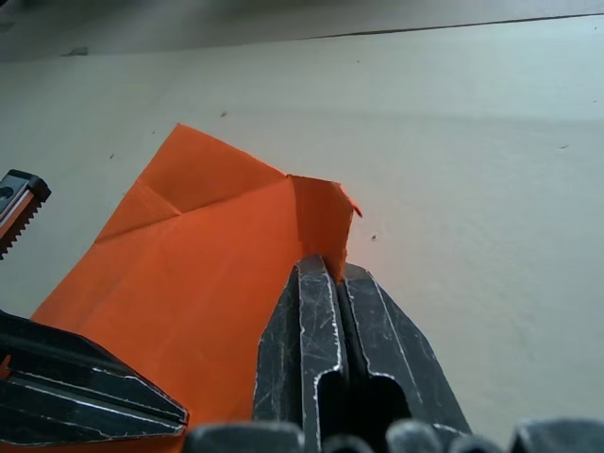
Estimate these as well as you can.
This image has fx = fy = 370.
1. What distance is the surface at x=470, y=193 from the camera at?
I'd estimate 4.3 inches.
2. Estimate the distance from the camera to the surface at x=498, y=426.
Roughly 3.1 inches from the viewpoint.
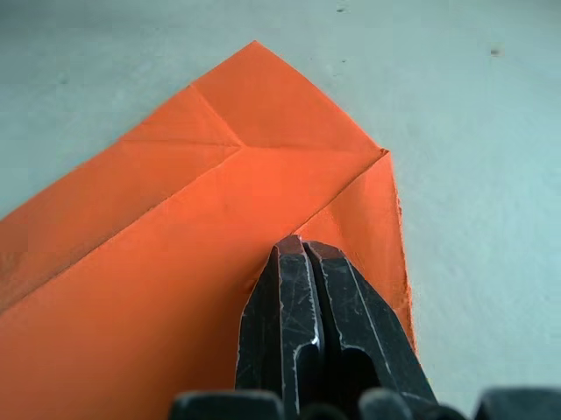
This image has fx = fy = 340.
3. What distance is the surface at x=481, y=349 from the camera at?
I'd estimate 3.7 inches.
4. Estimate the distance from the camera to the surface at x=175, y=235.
Roughly 4.2 inches from the viewpoint.
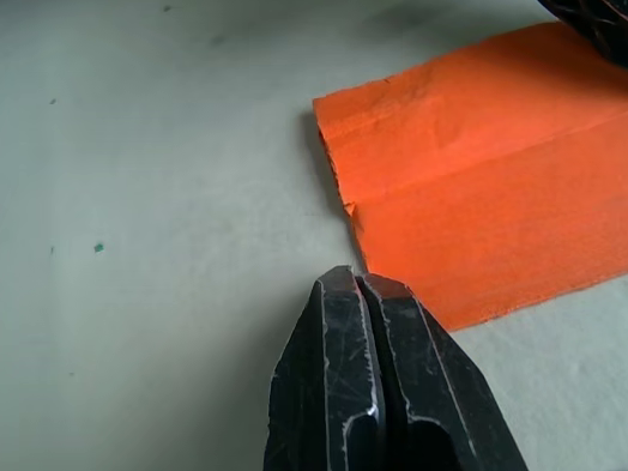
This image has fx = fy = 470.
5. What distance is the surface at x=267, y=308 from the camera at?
I'd estimate 4.3 inches.
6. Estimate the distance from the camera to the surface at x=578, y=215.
Roughly 4.0 inches from the viewpoint.
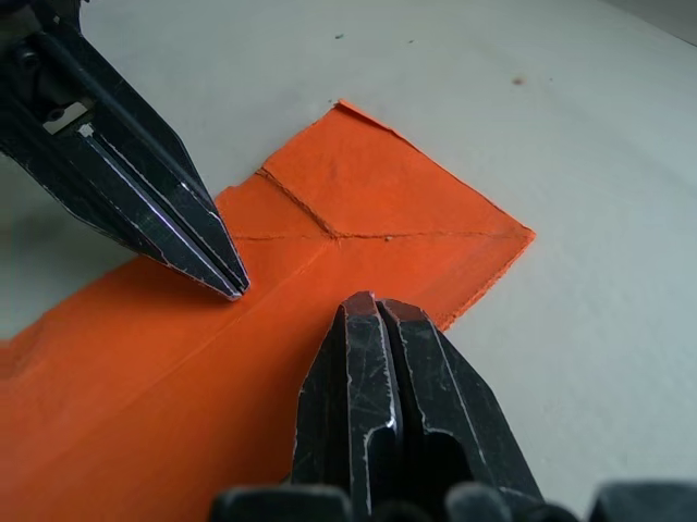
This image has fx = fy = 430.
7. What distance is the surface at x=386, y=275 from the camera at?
I'd estimate 4.5 inches.
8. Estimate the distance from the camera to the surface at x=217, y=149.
Roughly 5.6 inches from the viewpoint.
